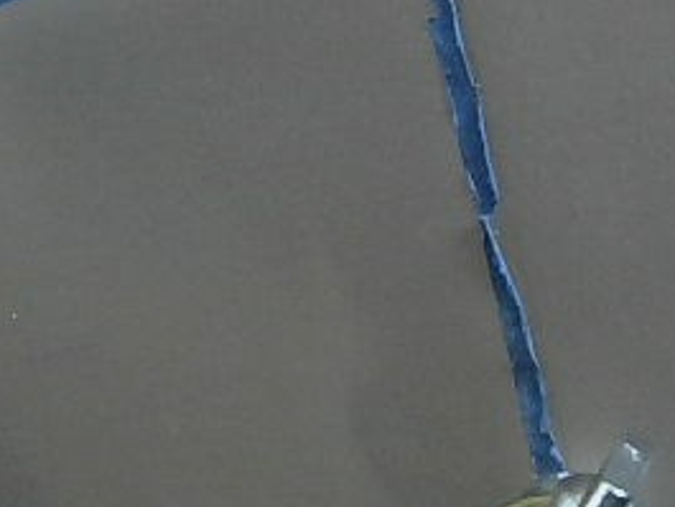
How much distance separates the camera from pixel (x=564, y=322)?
319 mm
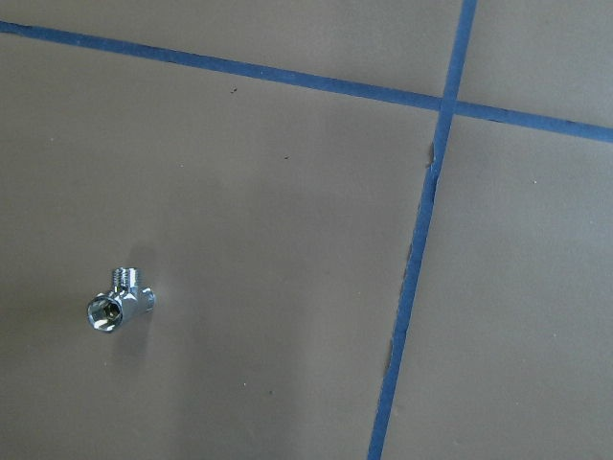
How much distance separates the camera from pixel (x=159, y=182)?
342 mm
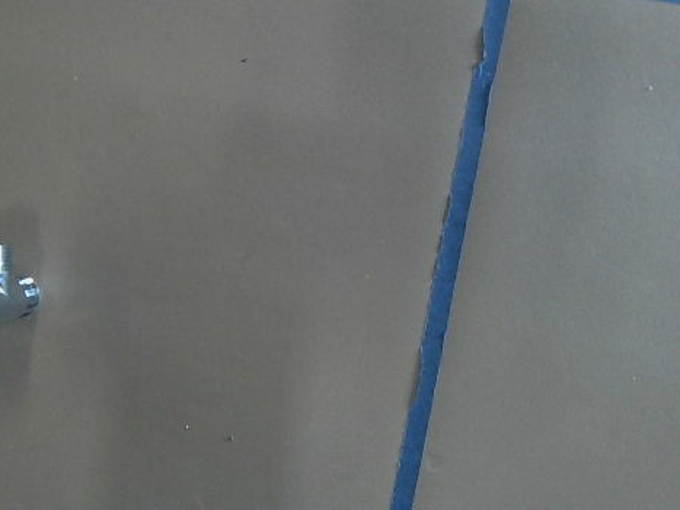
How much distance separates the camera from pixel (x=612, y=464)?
320 mm
